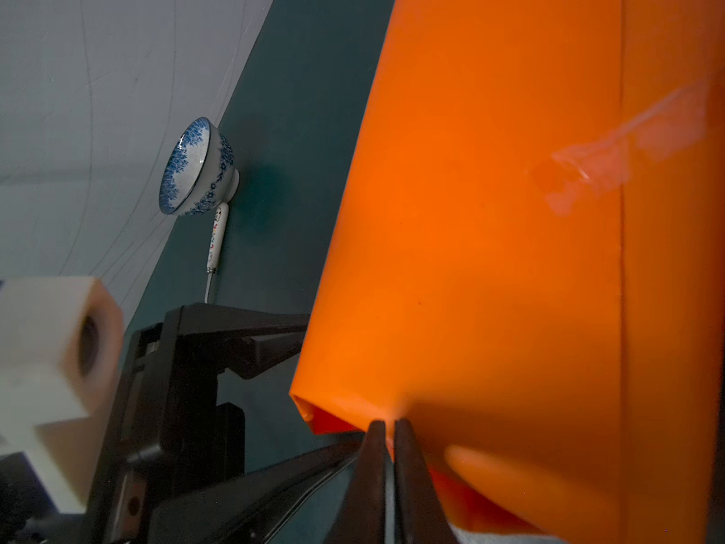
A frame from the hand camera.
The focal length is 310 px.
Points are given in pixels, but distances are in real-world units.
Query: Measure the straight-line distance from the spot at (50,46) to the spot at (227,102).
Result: About 0.198 metres, straight-line.
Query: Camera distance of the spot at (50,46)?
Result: I'd estimate 0.401 metres.
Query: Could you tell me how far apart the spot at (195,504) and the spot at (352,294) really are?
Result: approx 0.094 metres
